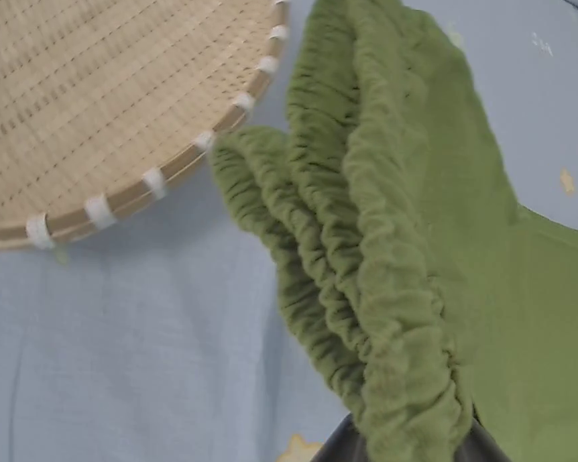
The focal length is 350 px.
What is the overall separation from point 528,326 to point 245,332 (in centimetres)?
23.7

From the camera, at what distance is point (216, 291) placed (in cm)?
22.2

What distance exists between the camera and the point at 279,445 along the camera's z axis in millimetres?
207

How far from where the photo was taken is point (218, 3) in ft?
0.767

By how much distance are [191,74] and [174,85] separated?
0.045ft

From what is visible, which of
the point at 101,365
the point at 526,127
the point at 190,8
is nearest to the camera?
the point at 101,365

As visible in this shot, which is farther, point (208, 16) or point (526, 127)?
point (526, 127)

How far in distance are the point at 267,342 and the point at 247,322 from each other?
1.8 centimetres

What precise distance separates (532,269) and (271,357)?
245 mm

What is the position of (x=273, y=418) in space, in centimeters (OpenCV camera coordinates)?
(-1.5, 11.7, 21.1)

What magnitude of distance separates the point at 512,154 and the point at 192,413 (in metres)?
0.373

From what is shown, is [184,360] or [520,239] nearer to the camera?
[184,360]

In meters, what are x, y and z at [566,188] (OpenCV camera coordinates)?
(0.332, -0.055, 0.331)

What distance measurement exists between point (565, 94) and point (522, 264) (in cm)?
32.5

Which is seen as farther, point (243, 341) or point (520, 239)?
point (520, 239)

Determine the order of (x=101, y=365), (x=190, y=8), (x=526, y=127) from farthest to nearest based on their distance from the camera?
1. (x=526, y=127)
2. (x=190, y=8)
3. (x=101, y=365)

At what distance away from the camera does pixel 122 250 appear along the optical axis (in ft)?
0.706

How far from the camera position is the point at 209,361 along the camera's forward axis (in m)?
0.212

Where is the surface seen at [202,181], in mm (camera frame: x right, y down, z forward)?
(-57, -32, 236)

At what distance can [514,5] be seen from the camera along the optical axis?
0.399m

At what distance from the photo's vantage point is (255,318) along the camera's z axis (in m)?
0.223

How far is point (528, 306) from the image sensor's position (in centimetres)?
25.7

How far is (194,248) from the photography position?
22.5 centimetres
